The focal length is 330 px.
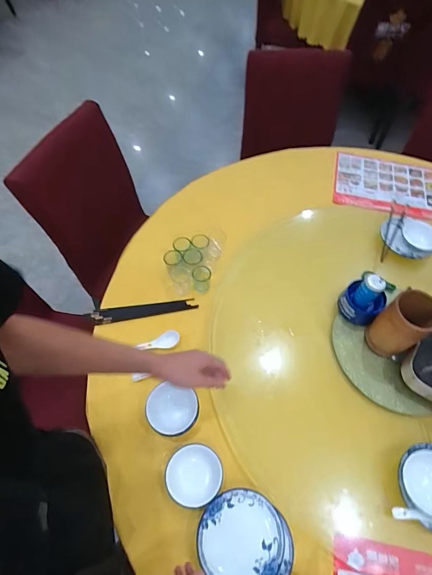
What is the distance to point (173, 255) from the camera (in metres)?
0.945

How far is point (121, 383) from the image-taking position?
2.574 ft

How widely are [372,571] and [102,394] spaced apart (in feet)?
2.110

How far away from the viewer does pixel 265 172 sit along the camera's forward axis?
1198 millimetres

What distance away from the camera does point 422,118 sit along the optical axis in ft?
4.929

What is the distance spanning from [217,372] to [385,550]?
47.4 cm

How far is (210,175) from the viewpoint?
1248mm

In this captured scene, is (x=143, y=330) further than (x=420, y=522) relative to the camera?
Yes

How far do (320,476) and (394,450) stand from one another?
0.177 metres

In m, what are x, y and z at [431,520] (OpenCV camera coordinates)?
(0.401, 0.436, 0.610)

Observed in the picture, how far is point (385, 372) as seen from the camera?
2.665 ft

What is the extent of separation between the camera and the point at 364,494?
0.683 metres

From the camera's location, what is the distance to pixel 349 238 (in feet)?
3.391

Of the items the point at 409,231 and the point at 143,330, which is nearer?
the point at 143,330

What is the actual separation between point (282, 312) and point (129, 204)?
68.5 cm

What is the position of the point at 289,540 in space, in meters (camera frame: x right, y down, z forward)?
(0.139, 0.476, 0.619)

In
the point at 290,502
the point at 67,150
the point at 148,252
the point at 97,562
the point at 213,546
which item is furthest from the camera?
the point at 67,150

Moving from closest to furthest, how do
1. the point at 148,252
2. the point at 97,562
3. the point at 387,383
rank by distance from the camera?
the point at 97,562 < the point at 387,383 < the point at 148,252

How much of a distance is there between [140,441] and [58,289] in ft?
5.213

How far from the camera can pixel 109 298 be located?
38.77 inches

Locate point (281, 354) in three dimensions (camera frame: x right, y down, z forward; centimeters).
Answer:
(16.6, 17.0, 84.3)

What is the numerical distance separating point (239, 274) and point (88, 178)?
2.005ft

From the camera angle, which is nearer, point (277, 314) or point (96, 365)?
point (96, 365)
